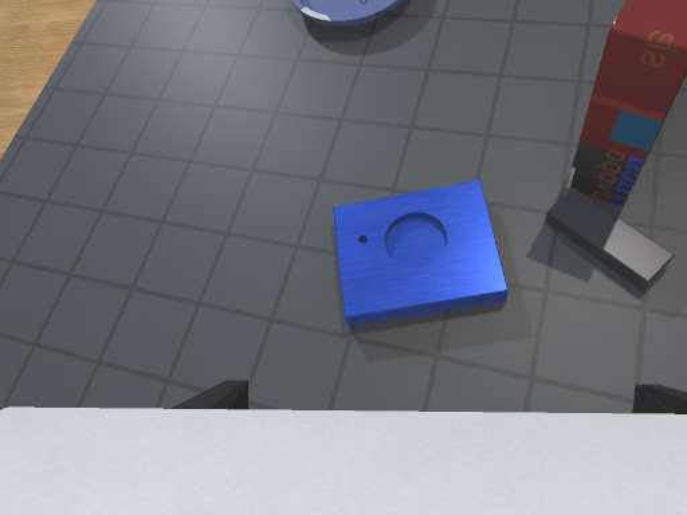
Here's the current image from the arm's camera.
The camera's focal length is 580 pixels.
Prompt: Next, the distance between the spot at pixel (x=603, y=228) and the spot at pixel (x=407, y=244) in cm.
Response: 10.0 cm

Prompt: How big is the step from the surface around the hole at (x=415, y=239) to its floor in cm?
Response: 0.6 cm

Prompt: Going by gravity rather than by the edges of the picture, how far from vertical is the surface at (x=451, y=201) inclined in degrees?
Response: 90°

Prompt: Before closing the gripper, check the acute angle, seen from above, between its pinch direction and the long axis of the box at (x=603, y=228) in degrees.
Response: 47°

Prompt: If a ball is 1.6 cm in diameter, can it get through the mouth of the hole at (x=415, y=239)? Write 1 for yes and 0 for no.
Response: 1

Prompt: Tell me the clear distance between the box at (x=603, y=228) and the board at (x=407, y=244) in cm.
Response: 3.0 cm

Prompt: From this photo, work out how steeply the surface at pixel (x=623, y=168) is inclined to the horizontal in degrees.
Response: 90°

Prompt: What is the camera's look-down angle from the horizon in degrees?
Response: 62°

